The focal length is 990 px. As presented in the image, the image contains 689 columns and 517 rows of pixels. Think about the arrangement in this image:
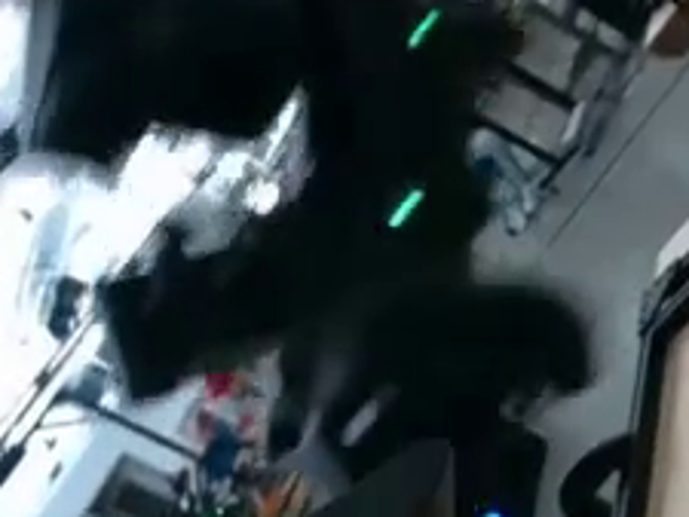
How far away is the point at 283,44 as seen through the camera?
27.7 centimetres

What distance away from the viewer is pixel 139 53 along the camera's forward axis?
0.273m

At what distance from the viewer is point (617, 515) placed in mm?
766

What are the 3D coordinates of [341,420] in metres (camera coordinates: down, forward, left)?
(0.045, 0.276, 0.000)

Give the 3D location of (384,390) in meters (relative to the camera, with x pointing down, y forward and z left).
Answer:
(0.036, 0.273, -0.012)

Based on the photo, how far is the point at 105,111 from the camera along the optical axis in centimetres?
27.7

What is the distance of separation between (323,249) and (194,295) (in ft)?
0.116

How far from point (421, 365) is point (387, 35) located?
91 millimetres

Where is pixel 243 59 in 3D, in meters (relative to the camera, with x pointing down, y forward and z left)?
(-0.052, 0.276, 0.025)

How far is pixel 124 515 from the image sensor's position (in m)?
4.675

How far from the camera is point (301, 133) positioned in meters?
0.277

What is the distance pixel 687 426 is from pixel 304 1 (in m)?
0.603

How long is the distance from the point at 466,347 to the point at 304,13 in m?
0.099

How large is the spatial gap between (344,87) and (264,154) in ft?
0.093

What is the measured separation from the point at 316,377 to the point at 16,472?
4874 mm

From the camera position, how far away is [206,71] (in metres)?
0.275

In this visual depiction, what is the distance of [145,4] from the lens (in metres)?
0.270

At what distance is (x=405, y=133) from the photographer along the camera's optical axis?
0.275 meters
